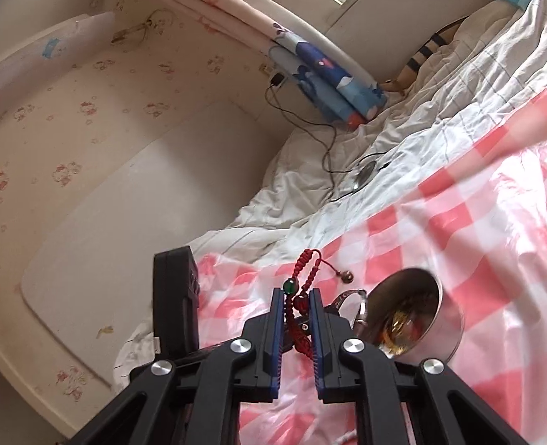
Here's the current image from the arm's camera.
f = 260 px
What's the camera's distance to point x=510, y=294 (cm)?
12.7 centimetres
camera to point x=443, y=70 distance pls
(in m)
0.520 metres
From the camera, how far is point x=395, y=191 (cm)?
42.0 centimetres
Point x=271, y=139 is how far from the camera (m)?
1.295 metres
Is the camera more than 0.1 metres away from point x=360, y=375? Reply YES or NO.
NO
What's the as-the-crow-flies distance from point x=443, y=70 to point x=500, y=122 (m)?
0.466 metres
